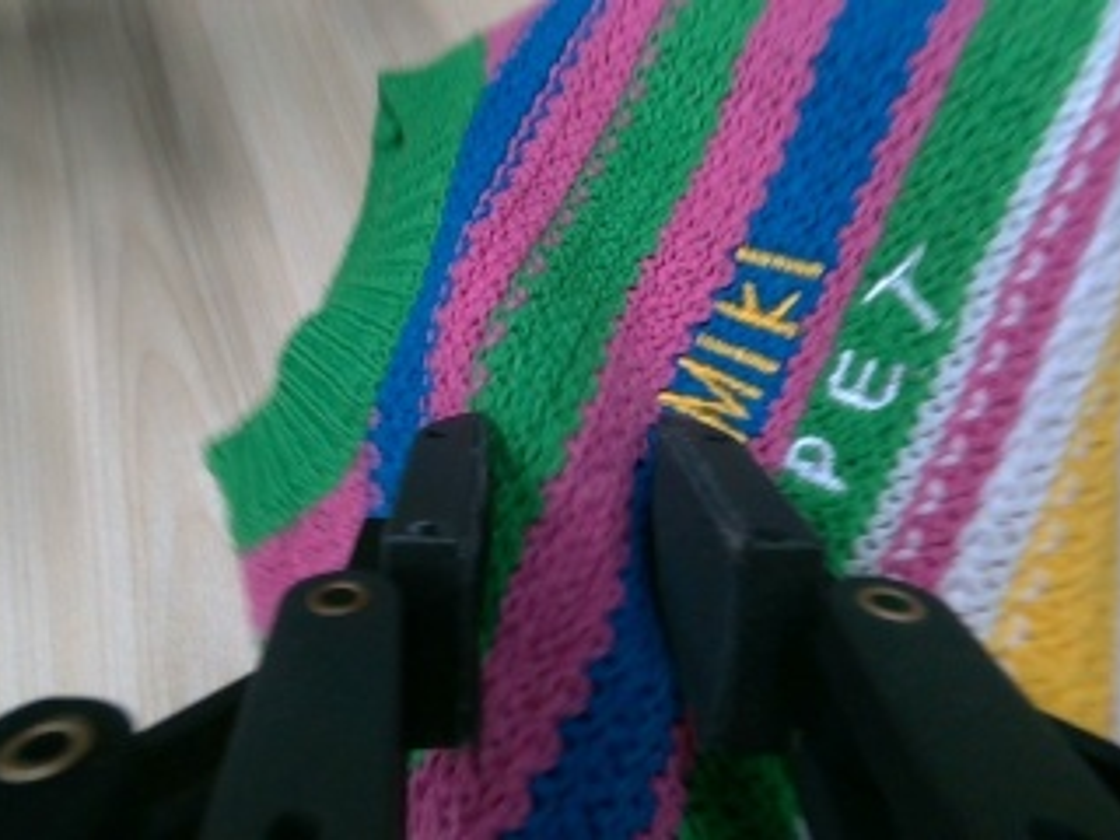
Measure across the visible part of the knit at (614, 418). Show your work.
Actual size ≈ 14.3 cm
Edges: (250, 418), (1118, 418)
Size in the image = 1118 − 250 = 868 px
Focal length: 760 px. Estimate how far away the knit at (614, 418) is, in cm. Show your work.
Depth = focal length × actual size ÷ size in the image = 760 × 14.3 ÷ 868 = 12.5 cm
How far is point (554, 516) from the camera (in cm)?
9.6
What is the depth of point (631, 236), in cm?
12.4
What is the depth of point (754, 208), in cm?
11.5
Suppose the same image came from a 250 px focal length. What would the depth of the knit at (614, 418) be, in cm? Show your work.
Depth = focal length × actual size ÷ size in the image = 250 × 14.3 ÷ 868 = 4.1 cm
